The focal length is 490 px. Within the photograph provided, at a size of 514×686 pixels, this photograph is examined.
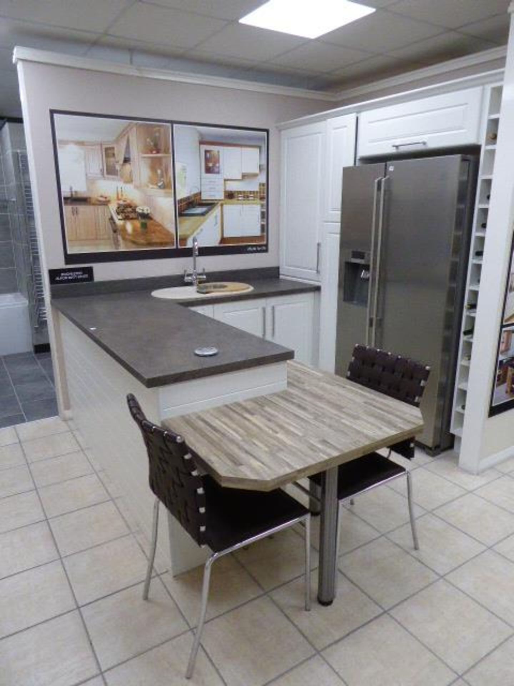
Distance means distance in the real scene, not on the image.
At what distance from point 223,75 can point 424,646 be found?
3839mm

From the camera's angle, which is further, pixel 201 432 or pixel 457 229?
pixel 457 229

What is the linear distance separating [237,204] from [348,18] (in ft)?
5.33

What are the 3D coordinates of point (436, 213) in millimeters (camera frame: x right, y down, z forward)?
(997, -720, 2699)

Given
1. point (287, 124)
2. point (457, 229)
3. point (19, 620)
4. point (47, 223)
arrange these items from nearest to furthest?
point (19, 620) → point (457, 229) → point (47, 223) → point (287, 124)

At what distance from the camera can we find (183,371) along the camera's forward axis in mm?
1810

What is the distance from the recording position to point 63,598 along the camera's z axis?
6.42 feet

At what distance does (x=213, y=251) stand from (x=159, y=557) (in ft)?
8.17

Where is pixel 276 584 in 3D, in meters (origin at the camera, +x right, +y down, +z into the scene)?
(0.08, 1.00, 2.02)

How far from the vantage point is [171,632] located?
178 centimetres

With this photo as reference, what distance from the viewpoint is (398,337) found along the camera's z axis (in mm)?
3041

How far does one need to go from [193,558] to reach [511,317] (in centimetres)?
206

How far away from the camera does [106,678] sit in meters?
1.61

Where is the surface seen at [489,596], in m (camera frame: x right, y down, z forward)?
(0.93, 1.01, 1.94)

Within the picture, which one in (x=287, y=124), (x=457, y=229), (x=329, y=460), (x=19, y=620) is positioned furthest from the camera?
(x=287, y=124)

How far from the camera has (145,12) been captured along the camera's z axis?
259cm

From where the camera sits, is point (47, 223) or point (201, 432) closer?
point (201, 432)

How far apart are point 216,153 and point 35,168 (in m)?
1.34

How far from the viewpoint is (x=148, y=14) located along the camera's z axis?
2617 mm

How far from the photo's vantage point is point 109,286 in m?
3.54

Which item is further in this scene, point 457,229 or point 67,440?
point 67,440

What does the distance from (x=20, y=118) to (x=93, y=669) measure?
17.4ft

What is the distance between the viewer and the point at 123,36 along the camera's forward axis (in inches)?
117
